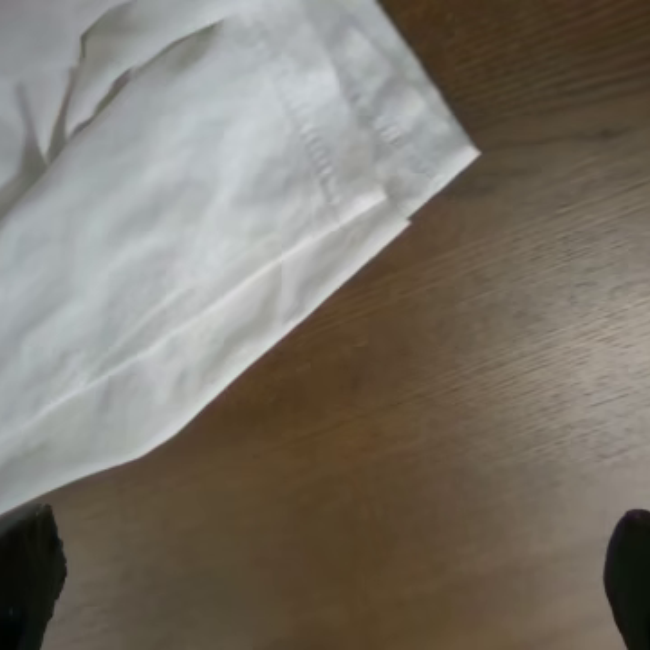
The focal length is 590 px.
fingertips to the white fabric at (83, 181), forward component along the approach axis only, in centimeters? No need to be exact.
About 14 centimeters
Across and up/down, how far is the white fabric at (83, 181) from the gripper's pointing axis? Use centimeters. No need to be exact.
Left: 9 centimeters, up: 3 centimeters
